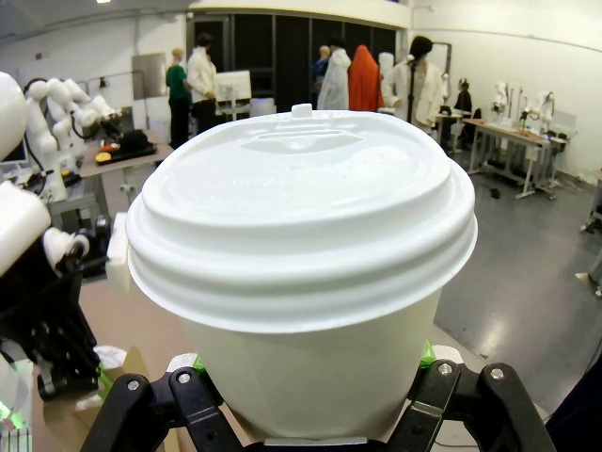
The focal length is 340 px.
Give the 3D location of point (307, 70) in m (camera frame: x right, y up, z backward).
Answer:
(0.122, 3.189, -6.151)

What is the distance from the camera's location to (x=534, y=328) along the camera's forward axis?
1.774 metres

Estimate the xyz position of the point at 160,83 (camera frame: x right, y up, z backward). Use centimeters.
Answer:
(-250.4, 269.1, -535.5)

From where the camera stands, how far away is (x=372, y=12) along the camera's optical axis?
599.9 centimetres

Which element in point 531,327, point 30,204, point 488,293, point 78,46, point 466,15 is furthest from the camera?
point 466,15

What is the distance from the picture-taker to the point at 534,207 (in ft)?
11.593

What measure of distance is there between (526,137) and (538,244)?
1.650 meters

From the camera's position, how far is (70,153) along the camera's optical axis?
7.554ft

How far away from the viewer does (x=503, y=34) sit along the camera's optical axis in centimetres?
453.9

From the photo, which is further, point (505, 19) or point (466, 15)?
point (466, 15)

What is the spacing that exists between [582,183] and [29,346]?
6.720 m

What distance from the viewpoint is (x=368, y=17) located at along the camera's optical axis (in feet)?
19.744

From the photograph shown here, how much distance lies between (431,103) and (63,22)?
5717 millimetres

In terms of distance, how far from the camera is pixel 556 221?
10.416 feet

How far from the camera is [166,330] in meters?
0.661

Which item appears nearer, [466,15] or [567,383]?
[567,383]

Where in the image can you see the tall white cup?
(301, 236)

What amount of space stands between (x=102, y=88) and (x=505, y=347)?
20.995ft
